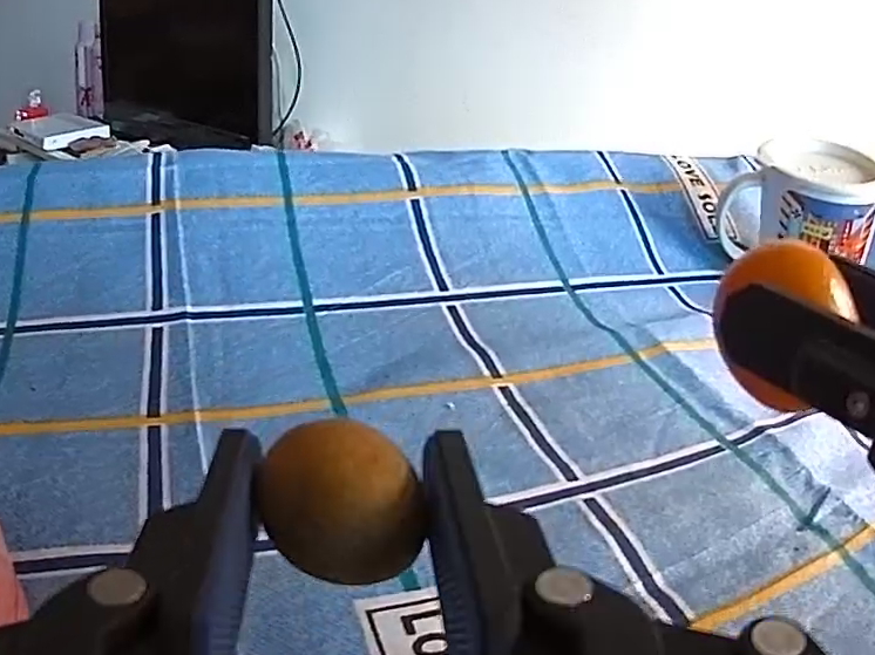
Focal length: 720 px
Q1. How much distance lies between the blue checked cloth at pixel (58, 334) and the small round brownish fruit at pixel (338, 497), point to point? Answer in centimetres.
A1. 27.6 cm

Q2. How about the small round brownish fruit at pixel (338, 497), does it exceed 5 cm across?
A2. no

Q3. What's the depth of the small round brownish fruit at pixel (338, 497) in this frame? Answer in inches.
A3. 4.1 in

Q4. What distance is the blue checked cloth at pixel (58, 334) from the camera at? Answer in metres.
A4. 0.340 m

